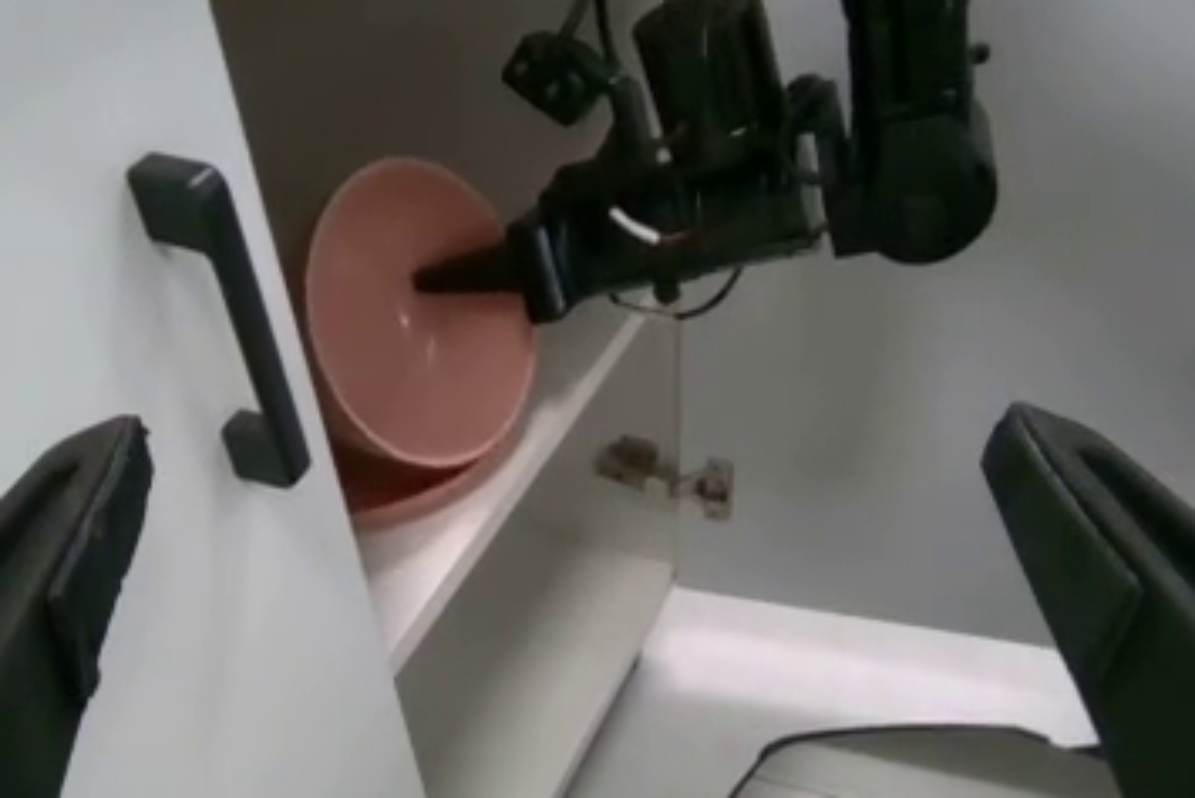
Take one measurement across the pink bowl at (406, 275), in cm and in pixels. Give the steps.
Physical size ≈ 14.7 cm
Opposite edges: (381, 164), (449, 466)
Size in the image = √((449 − 381)² + (466 − 164)²) = 310 px
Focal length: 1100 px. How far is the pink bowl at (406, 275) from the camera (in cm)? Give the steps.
Distance = focal length × physical size / size in the image = 1100 × 14.7 / 310 = 52.2 cm
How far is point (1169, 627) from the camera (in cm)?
9.5
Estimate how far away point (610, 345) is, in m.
0.641
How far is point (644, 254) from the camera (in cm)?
50.7
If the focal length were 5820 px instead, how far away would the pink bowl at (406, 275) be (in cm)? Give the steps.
Distance = focal length × physical size / size in the image = 5820 × 14.7 / 310 = 276.0 cm
